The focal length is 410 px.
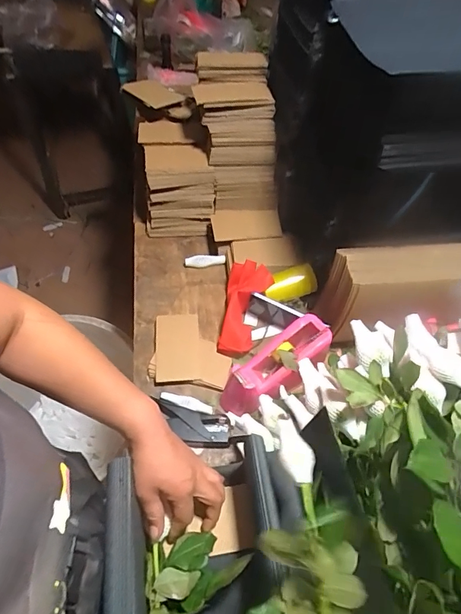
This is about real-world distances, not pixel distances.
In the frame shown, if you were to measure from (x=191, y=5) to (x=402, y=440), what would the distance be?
1.67m

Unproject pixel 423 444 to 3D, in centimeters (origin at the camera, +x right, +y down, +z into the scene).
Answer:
(18.9, 13.4, 39.4)

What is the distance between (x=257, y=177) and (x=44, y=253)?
1.64 meters

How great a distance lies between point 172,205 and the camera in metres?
0.89

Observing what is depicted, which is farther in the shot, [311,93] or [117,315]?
[117,315]

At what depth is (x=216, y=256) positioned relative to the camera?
0.88m

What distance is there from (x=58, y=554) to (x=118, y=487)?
18.9 centimetres

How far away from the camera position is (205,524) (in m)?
0.54

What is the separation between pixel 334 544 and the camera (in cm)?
39.6

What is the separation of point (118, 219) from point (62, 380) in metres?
1.66

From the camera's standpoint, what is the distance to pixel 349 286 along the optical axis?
2.083 feet

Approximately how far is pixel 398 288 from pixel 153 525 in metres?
0.49

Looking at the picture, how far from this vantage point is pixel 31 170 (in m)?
2.30

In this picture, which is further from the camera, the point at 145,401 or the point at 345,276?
the point at 345,276

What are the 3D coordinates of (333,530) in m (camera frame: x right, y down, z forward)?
(0.101, 0.220, 0.399)

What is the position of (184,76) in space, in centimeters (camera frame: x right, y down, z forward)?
(-13.1, -65.8, 116.5)

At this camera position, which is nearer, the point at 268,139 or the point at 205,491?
the point at 205,491

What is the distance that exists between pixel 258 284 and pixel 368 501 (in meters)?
0.43

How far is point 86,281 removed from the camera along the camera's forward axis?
2.05 m

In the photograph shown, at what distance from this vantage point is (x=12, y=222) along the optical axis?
222.7 centimetres

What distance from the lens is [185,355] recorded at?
2.539 feet

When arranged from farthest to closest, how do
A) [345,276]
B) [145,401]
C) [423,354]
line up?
[345,276] → [145,401] → [423,354]

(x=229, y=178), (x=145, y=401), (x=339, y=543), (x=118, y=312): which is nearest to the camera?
(x=339, y=543)
